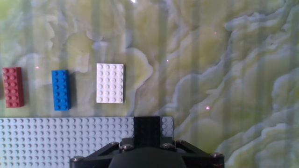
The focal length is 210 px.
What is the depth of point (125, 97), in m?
0.26
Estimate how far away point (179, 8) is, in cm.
25.0
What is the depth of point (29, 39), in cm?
25.1
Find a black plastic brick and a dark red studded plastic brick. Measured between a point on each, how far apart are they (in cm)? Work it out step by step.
Black plastic brick: at (147, 131), depth ≈ 24.7 cm
Dark red studded plastic brick: at (13, 87), depth ≈ 24.7 cm
Difference in the image plane ≈ 16.5 cm
Depth difference = 24.7 - 24.7 = 0.0 cm
Straight-line distance = sqrt(difference in the image plane^2 + depth difference^2) = sqrt(16.5^2 + 0.0^2) = 16.5 cm
